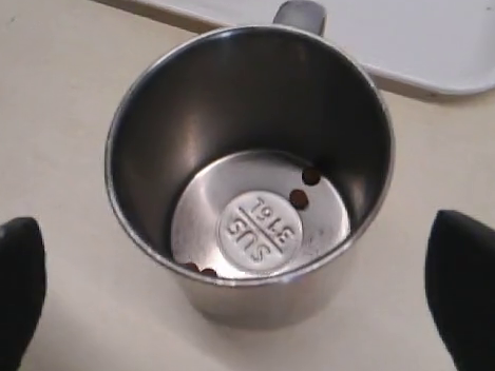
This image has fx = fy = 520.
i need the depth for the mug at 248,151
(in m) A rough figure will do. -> 0.24 m
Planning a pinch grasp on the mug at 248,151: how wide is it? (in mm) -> 85 mm
